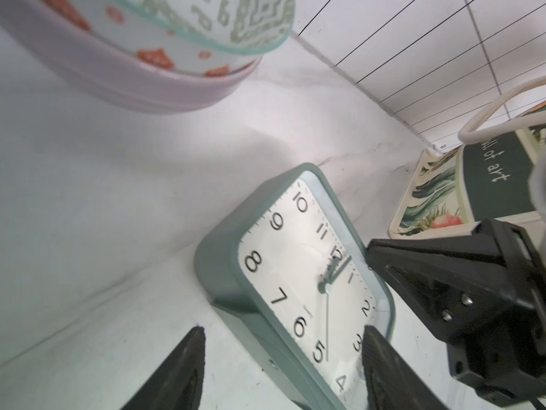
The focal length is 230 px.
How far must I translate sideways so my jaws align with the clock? right 0.011 m
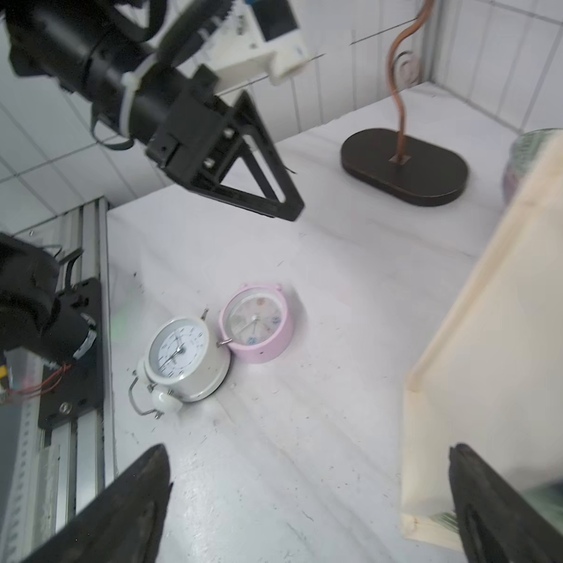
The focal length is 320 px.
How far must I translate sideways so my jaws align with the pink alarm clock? left 0.067 m
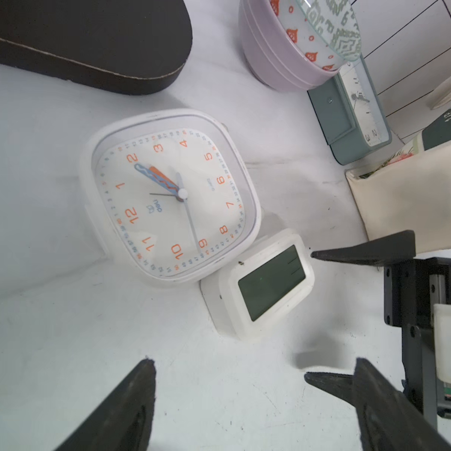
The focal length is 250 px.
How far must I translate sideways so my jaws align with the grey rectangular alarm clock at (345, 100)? right 0.113 m
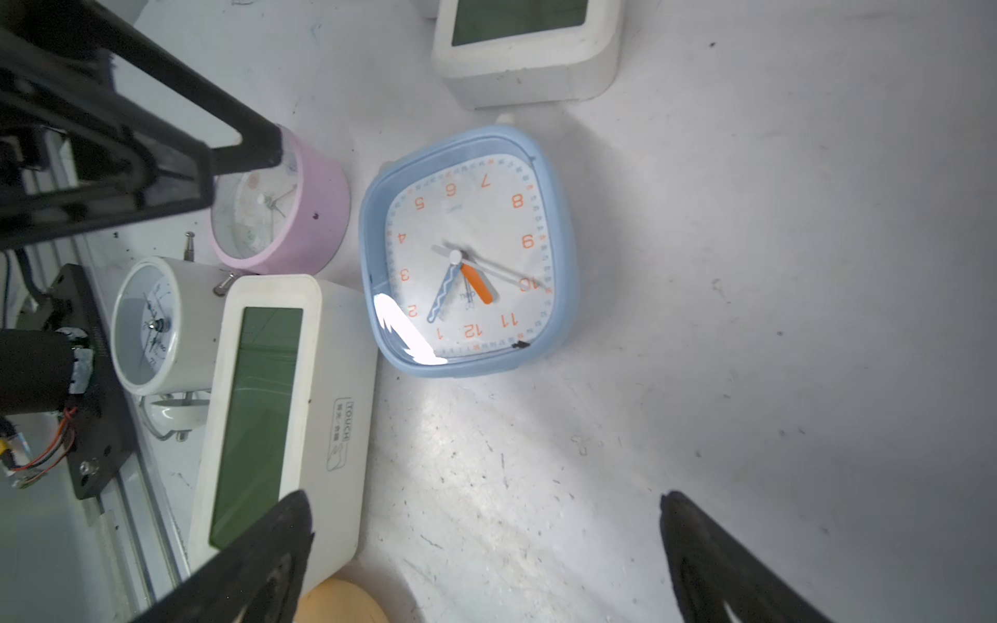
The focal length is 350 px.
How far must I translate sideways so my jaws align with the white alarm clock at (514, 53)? right 0.011 m
